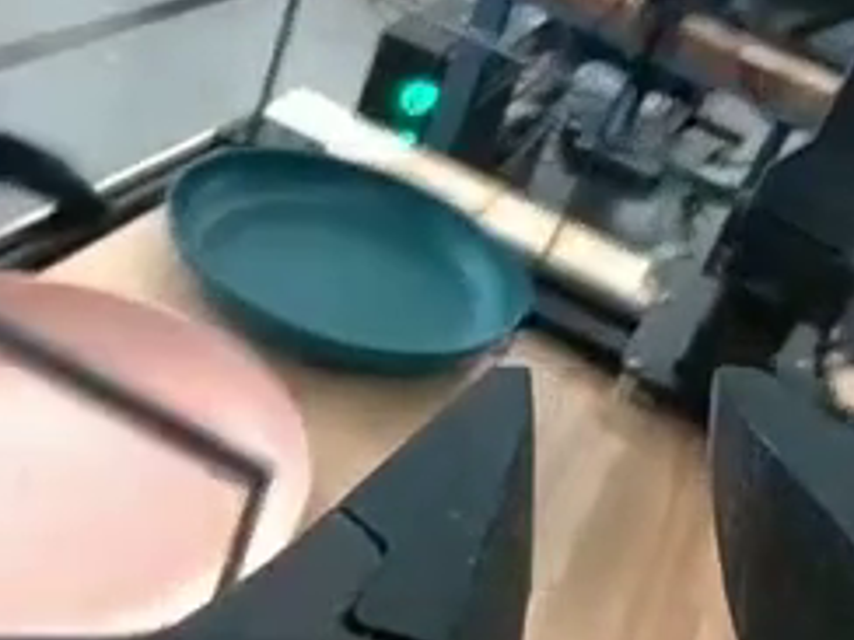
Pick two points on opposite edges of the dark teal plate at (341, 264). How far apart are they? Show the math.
True span: about 18.9 cm
Edge pixels: (169, 209), (514, 324)
Span in the image = sqrt((514 - 169)^2 + (324 - 209)^2) = 364 px
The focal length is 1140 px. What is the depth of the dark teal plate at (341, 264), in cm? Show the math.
Depth = focal length * true span / span in the image = 1140 * 18.9 / 364 = 59.2 cm
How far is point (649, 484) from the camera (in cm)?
65.4
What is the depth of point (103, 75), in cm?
292.4
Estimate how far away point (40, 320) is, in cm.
48.1
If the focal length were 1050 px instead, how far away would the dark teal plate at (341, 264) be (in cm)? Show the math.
Depth = focal length * true span / span in the image = 1050 * 18.9 / 364 = 54.5 cm
